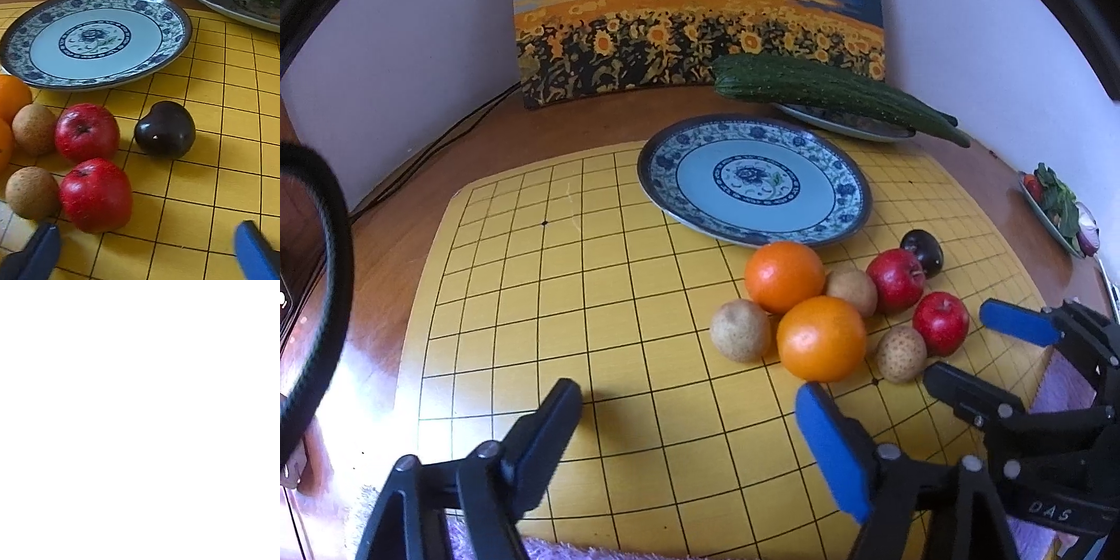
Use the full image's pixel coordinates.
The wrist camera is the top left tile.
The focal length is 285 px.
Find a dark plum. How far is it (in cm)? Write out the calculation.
Location: (165, 129)
Opposite edges: (146, 154), (187, 110)
Size in the image = √((187 − 146)² + (154 − 110)²) = 60 px
Physical size ≈ 2.8 cm
Depth = focal length × physical size ÷ size in the image = 285 × 2.8 ÷ 60 = 13.3 cm
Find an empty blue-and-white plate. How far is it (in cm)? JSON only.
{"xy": [95, 40], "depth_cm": 20.3}
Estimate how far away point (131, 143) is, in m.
0.151
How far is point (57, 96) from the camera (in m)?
0.173
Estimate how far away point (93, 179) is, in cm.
10.6
